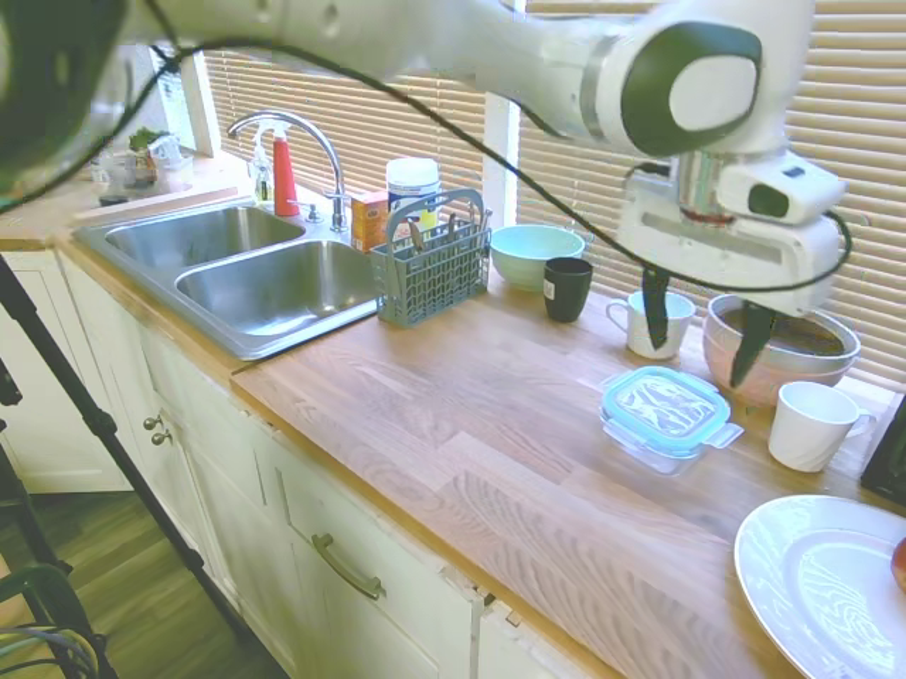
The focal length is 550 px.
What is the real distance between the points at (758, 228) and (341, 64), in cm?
33.9
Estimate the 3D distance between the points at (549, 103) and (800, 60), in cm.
17.7
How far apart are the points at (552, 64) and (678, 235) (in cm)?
19.4
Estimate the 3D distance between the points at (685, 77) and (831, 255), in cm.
18.4
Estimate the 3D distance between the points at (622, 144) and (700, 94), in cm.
5.8
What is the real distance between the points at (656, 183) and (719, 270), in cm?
10.5
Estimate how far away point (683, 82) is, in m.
0.352
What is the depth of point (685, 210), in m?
0.483
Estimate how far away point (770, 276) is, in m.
0.448
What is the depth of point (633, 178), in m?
0.548
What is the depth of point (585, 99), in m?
0.400
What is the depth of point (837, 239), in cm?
41.6
